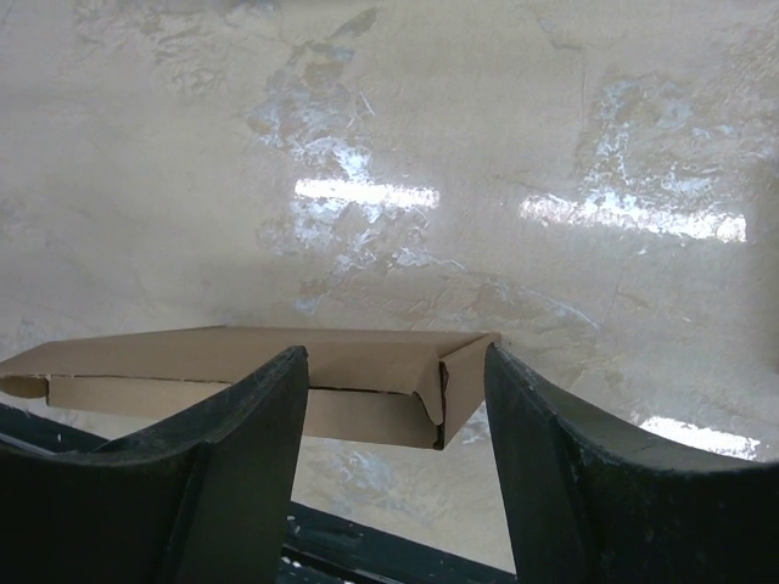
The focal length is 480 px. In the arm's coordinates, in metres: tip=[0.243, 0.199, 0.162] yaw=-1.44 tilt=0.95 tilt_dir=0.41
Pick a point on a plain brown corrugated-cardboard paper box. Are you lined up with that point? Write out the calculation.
Plain brown corrugated-cardboard paper box: pixel (385, 386)
Going straight down, the gripper lands at: (406, 354)
Gap right in the image ≈ -0.002 m
Gap up in the image ≈ -0.009 m
Image right, in the arm's axes = (cos(yaw), sin(yaw)) = (cos(-1.44), sin(-1.44)) = (0.130, -0.991)
Image up, in the arm's axes = (-sin(yaw), cos(yaw)) = (0.991, 0.130)
Move = gap right × image right + gap up × image up = -0.002 × (0.130, -0.991) + (-0.009) × (0.991, 0.130) = (-0.009, 0.001) m
Target = tip + move = (0.243, 0.199) + (-0.009, 0.001) = (0.234, 0.200) m
Length of the move = √((-0.009)² + 0.001²) = 0.009 m
Lined up (within 0.02 m)? 0.009 < 0.02, so yes
